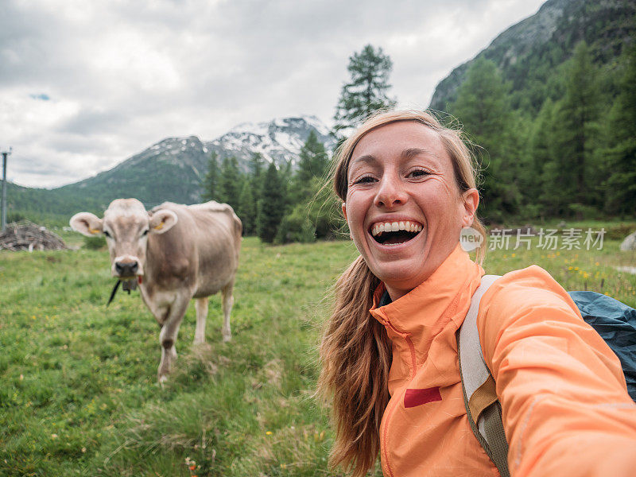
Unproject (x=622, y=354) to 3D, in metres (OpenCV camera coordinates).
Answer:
(0.96, 0.36, 0.99)

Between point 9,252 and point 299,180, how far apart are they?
22522 mm

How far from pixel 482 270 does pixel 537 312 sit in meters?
0.61

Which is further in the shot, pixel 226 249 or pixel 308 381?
pixel 226 249

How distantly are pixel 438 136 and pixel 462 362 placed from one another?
3.37ft

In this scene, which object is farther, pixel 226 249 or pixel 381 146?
pixel 226 249

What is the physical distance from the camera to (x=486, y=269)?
489 centimetres

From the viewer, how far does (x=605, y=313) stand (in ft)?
3.78

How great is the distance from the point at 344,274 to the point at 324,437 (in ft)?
4.95

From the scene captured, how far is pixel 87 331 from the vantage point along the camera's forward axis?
6074 mm

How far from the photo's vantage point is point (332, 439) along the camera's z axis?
252 centimetres

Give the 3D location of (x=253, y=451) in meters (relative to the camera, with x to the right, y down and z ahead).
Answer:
(-0.52, 1.70, 2.52)

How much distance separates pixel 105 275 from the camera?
10008 millimetres

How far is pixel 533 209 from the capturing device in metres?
25.2

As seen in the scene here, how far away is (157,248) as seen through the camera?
4.68 m

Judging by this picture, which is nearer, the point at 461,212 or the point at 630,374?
the point at 630,374

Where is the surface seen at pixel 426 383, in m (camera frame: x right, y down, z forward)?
(0.40, 0.54, 1.17)

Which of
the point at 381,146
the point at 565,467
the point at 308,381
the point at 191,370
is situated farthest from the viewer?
the point at 191,370

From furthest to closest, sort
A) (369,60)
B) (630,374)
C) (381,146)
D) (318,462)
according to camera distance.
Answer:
(369,60)
(318,462)
(381,146)
(630,374)

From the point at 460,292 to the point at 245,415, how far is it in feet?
8.84

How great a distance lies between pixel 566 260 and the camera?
22.7 feet

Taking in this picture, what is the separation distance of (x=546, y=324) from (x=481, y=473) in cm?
59

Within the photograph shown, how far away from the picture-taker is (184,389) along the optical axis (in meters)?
4.04
